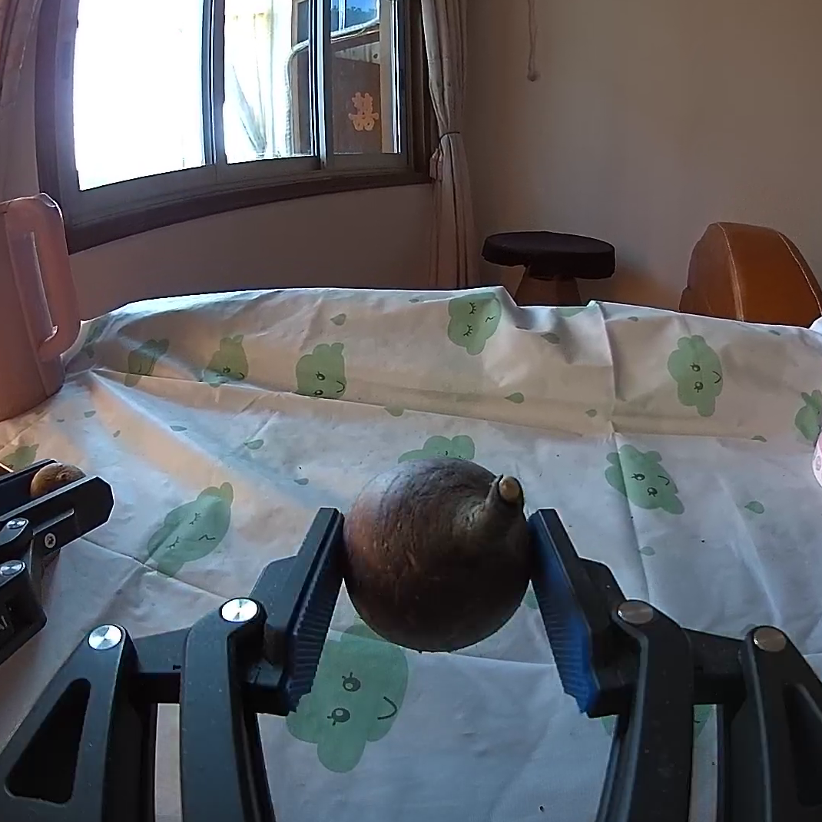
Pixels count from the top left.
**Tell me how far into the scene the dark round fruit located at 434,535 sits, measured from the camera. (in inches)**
roughly 3.8in

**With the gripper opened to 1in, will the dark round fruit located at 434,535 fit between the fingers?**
no

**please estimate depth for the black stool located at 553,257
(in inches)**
roughly 72.0in

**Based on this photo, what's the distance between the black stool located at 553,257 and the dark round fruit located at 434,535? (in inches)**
roughly 74.8in

